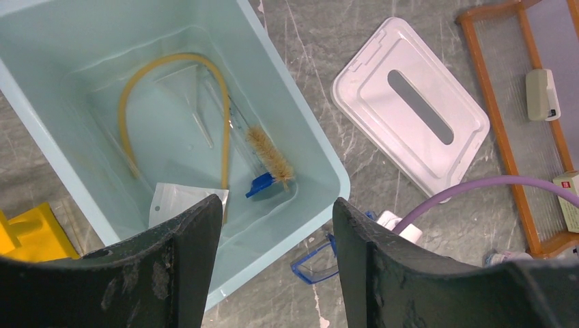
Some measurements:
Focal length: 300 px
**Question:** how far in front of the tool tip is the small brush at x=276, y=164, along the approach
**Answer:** 151 mm

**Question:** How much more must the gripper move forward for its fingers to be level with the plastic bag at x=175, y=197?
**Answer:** 103 mm

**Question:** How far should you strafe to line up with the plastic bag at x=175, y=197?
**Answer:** left: 125 mm

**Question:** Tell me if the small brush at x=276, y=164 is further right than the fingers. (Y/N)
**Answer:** N

